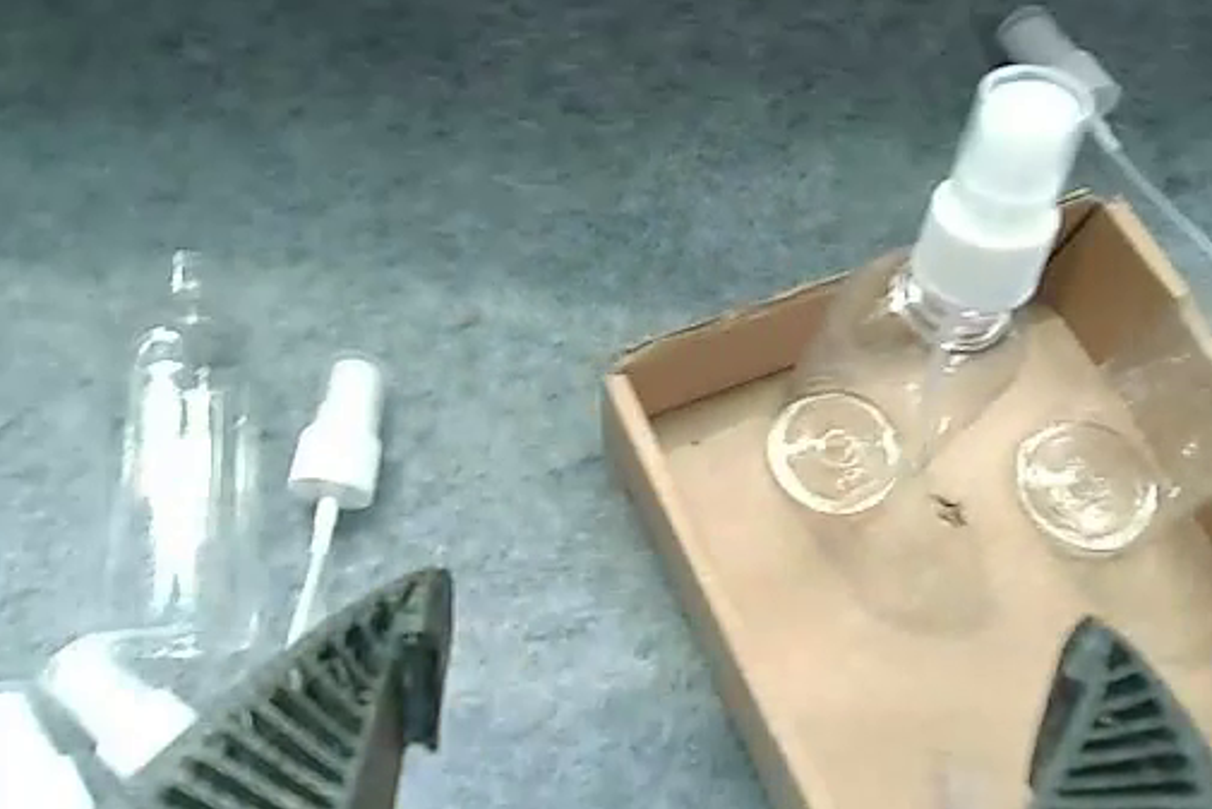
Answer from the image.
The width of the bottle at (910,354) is 35mm.
